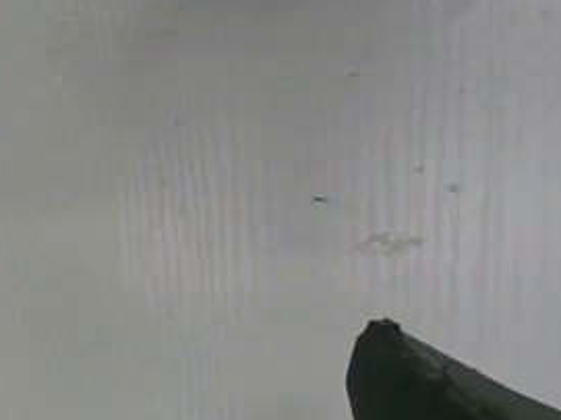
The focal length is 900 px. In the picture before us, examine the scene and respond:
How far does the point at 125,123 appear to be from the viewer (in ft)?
0.861

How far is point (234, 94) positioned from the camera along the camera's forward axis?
258 mm

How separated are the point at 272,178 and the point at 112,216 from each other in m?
0.050

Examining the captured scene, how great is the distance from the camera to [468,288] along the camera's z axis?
0.279 meters

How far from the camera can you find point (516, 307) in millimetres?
281

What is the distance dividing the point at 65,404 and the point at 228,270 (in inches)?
3.10

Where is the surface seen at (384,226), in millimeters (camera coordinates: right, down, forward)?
(28, 5, 273)

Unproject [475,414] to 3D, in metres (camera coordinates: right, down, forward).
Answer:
(0.021, 0.023, 0.106)

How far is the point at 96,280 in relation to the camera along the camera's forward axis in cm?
28.2

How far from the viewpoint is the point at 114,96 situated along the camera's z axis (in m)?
0.259

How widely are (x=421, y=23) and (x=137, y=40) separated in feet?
0.252

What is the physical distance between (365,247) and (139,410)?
3.75 inches

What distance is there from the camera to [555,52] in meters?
0.253

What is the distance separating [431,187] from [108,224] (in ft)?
0.314

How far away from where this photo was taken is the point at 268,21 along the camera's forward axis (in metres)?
0.250

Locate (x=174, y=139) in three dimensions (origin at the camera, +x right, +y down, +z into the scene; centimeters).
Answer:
(-3.2, -2.1, 26.4)

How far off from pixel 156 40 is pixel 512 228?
0.114 metres

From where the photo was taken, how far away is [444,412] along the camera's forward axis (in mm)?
114
